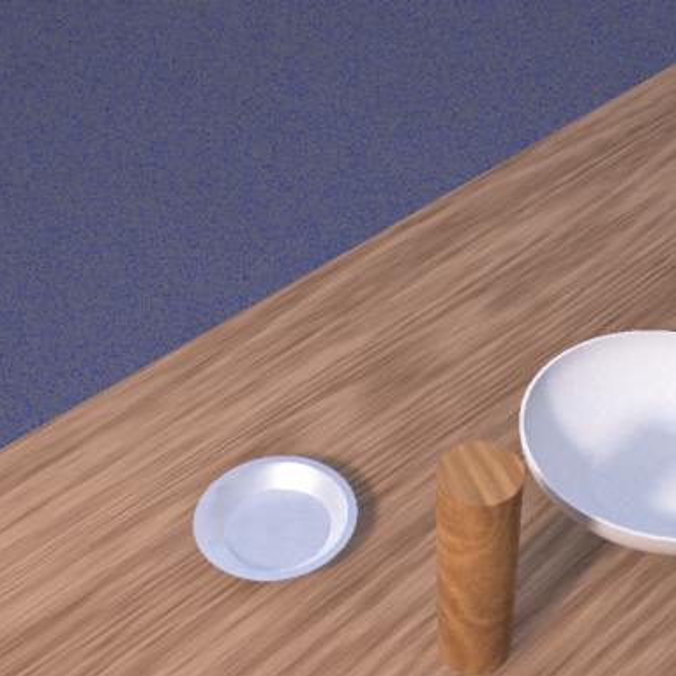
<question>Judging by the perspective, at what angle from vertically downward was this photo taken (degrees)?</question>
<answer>About 50 deg.</answer>
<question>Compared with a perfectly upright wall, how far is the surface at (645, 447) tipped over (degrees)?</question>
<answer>About 90 deg.</answer>
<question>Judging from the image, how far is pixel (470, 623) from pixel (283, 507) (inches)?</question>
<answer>About 4.1 inches.</answer>
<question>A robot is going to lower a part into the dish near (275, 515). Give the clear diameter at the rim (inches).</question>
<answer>About 2.1 inches.</answer>
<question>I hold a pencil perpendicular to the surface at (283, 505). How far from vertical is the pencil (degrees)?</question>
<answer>About 0 deg.</answer>
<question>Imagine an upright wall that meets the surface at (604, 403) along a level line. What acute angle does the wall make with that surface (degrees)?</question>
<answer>About 56 deg.</answer>
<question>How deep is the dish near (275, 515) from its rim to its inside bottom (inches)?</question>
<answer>About 0.3 inches.</answer>
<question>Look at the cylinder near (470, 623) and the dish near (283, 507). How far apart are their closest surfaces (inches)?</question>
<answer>About 1.8 inches.</answer>
